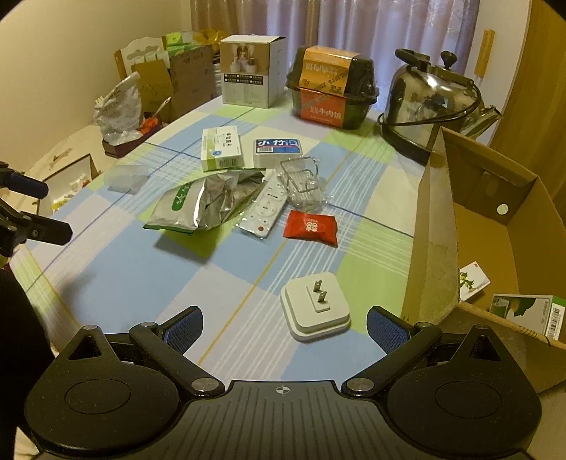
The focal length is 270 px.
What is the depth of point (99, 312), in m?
0.256
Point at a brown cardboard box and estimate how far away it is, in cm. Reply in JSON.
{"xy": [189, 85], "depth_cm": 113.1}
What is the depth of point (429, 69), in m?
0.328
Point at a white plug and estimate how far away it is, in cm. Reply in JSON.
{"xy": [313, 300], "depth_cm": 25.2}
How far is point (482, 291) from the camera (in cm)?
29.2
